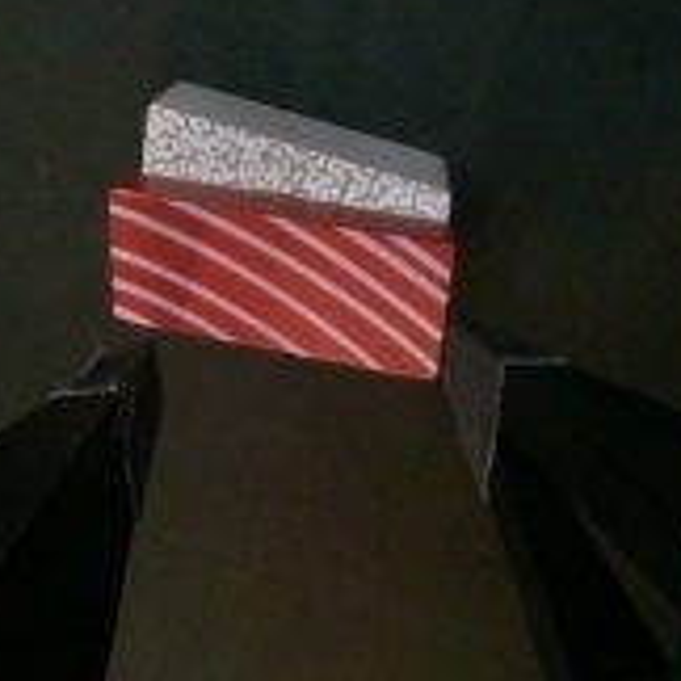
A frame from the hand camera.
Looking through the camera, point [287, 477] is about 18.2 centimeters away.
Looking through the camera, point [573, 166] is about 14.3 centimeters away.
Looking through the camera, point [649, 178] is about 14.2 centimeters away.
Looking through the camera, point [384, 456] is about 17.6 centimeters away.
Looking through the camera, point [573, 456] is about 10.0 centimeters away.
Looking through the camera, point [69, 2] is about 14.5 centimeters away.
